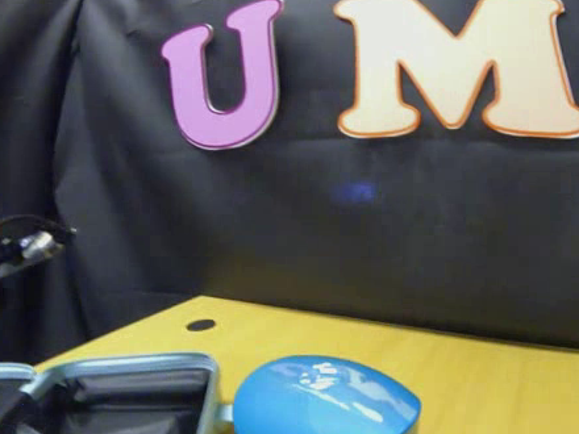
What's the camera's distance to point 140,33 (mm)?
870 millimetres
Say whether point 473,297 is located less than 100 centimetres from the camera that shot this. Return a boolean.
True
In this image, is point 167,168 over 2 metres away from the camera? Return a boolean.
False
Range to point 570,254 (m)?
0.503 metres
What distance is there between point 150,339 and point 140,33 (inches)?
30.8 inches
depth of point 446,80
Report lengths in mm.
578 millimetres
